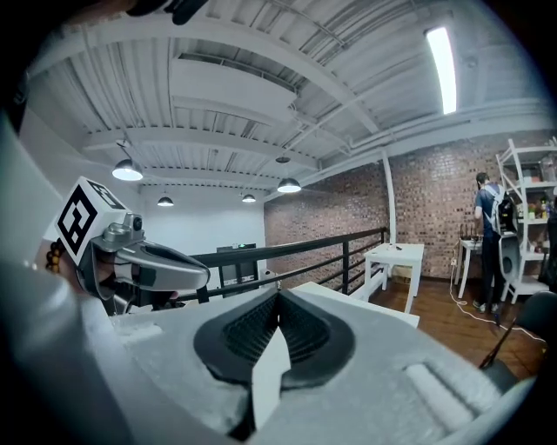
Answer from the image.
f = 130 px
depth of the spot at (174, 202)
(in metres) ~4.6 m
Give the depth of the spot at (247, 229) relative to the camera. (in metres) ~6.5 m
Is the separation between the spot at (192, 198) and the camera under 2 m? no
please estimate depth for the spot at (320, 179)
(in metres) ~3.7 m
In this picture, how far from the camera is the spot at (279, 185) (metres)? ~2.7 m
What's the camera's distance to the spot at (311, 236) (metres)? ~4.1 m
